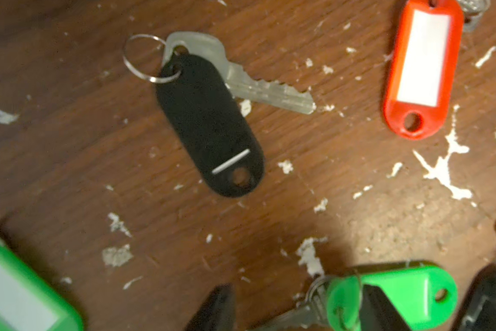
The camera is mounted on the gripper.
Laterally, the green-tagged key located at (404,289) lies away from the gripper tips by 0.04 metres to the right.
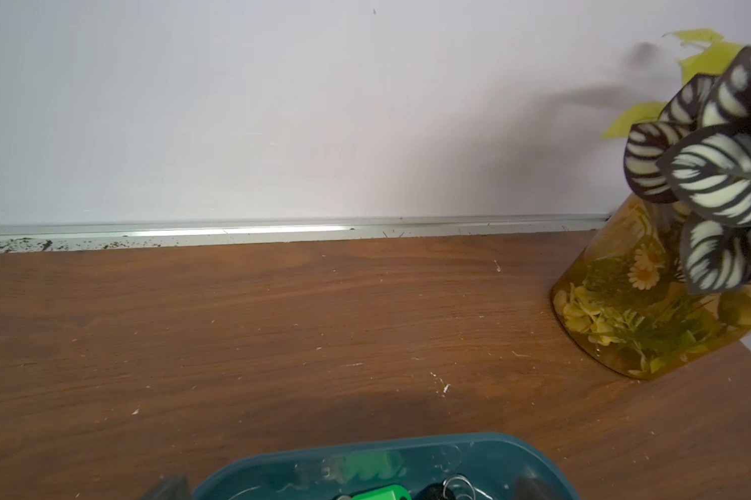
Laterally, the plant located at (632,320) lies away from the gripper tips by 0.29 metres to the right.
